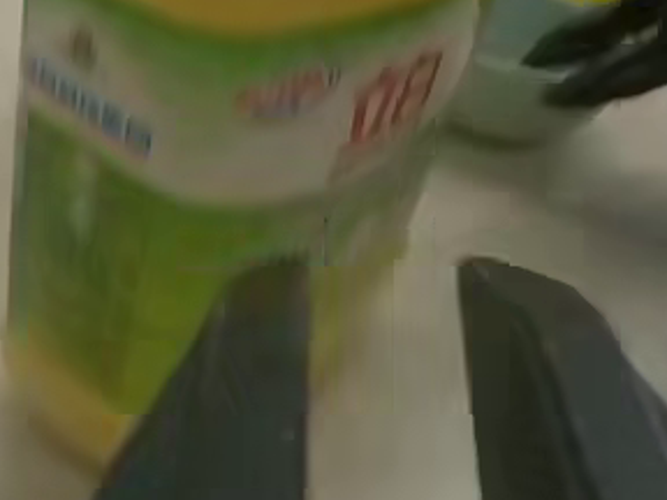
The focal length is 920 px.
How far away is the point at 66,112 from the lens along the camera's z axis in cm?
18.3

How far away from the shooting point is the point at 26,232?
21.5 centimetres

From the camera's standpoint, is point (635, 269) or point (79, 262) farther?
point (635, 269)

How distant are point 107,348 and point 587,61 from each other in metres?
0.290

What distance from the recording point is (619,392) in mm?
70

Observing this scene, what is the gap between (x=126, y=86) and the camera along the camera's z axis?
172mm

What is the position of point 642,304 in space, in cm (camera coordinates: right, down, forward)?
(12.3, 2.2, 36.5)

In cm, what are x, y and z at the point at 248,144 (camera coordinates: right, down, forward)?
(-1.7, -2.1, 18.1)

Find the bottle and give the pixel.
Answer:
(255, 24)

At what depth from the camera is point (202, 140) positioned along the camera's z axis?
17.8 cm

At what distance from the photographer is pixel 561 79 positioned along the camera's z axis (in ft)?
1.342

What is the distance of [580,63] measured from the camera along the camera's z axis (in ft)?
1.397

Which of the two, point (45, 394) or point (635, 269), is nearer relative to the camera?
point (45, 394)

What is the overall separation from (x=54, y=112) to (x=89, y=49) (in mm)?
21

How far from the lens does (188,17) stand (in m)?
0.159
